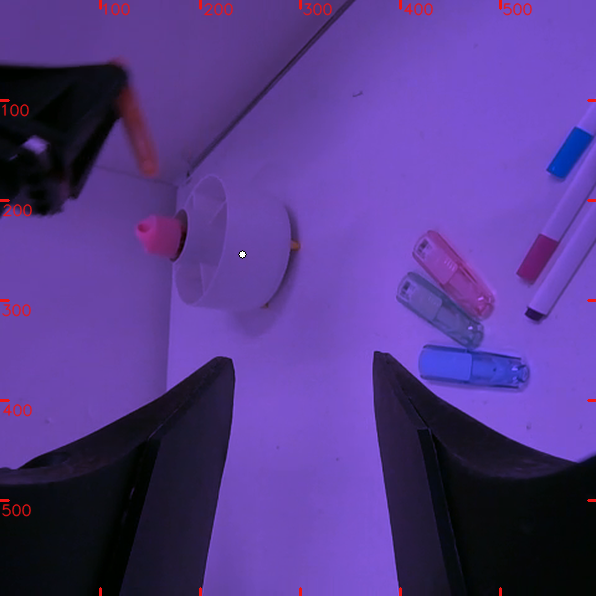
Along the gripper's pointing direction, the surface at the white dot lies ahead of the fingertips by 278 mm.
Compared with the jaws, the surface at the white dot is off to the left.
